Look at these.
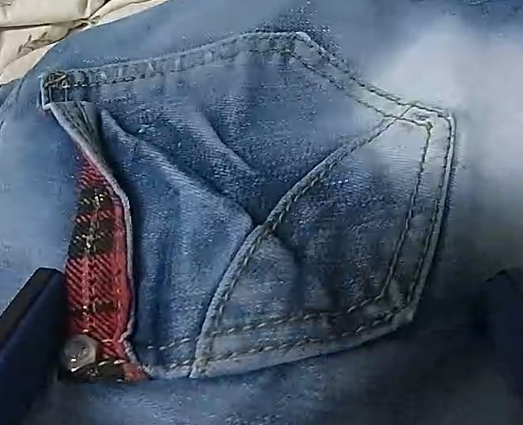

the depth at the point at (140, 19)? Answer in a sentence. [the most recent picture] The estimated depth of the point at (140, 19) from the camera is 180 mm.
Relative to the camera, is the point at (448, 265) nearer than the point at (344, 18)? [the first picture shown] Yes
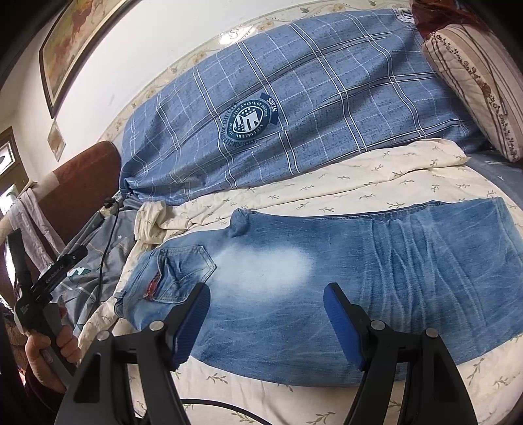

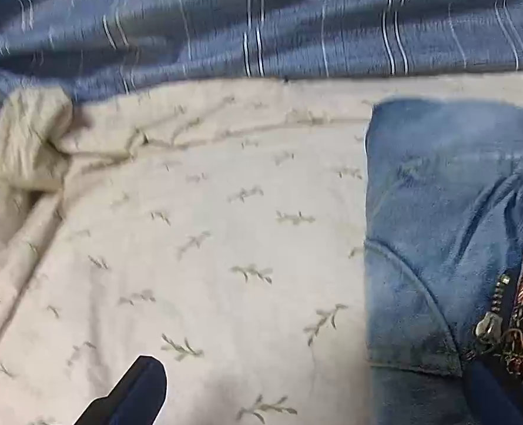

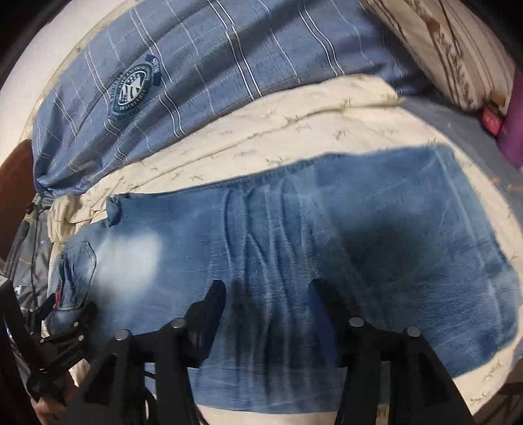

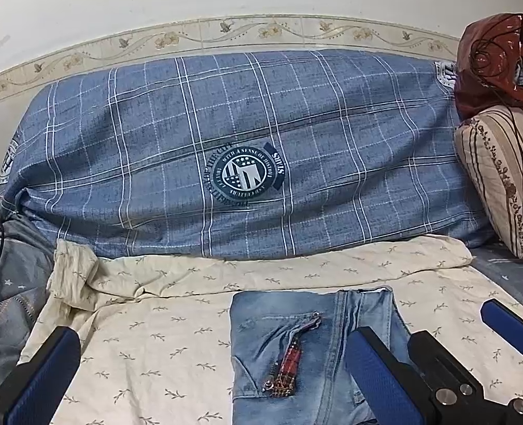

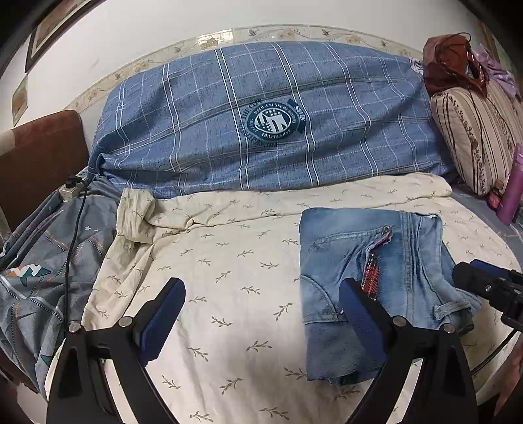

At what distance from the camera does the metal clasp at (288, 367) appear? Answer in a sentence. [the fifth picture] Looking through the camera, the metal clasp at (288, 367) is about 279 mm away.
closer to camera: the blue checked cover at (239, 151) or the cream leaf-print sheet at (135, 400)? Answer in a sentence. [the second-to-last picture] For the blue checked cover at (239, 151) versus the cream leaf-print sheet at (135, 400), closer to the camera is the cream leaf-print sheet.
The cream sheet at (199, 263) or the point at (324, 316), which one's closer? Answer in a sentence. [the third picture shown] In the depth comparison of the point at (324, 316) and the cream sheet at (199, 263), the closer one is the point at (324, 316).
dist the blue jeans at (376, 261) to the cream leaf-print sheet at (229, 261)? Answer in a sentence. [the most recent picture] The distance separating the blue jeans at (376, 261) and the cream leaf-print sheet at (229, 261) is roughly 209 mm.
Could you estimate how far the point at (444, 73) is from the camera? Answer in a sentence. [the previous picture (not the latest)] Looking through the camera, the point at (444, 73) is about 702 mm away.
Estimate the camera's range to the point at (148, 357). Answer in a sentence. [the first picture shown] From the lens, the point at (148, 357) is about 104 mm away.
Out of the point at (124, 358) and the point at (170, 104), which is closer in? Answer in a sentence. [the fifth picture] Checking the point at (124, 358) against the point at (170, 104), the one with less depth is the point at (124, 358).
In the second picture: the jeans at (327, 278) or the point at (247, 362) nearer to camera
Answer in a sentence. Between the jeans at (327, 278) and the point at (247, 362), the one more in the foreground is the point at (247, 362).
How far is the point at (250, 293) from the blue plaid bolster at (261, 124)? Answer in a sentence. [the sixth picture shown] The Euclidean distance from the point at (250, 293) to the blue plaid bolster at (261, 124) measures 371 mm.
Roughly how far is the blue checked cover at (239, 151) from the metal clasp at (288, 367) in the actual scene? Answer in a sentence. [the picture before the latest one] The real-world distance between the blue checked cover at (239, 151) and the metal clasp at (288, 367) is approximately 455 mm.
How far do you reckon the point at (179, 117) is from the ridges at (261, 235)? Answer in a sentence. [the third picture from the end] The actual distance between the point at (179, 117) and the ridges at (261, 235) is close to 326 mm.
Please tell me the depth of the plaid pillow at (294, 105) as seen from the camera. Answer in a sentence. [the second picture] The plaid pillow at (294, 105) is at a depth of 399 mm.
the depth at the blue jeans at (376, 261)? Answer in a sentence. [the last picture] Measured from the camera, the blue jeans at (376, 261) is 170 mm away.
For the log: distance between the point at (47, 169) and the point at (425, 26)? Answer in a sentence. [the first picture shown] The point at (47, 169) and the point at (425, 26) sit about 137 mm from each other.
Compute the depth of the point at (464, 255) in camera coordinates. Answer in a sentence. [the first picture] Relative to the camera, the point at (464, 255) sits at a depth of 112 mm.
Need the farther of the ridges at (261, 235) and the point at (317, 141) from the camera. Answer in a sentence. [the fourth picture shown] Of the ridges at (261, 235) and the point at (317, 141), the one farther from the camera is the point at (317, 141).
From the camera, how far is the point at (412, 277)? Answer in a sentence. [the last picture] Relative to the camera, the point at (412, 277) sits at a depth of 157 mm.
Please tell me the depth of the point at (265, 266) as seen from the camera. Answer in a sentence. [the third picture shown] The point at (265, 266) sits 202 mm from the camera.
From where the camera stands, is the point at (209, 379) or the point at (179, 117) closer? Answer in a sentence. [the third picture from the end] In the depth comparison of the point at (209, 379) and the point at (179, 117), the closer one is the point at (209, 379).
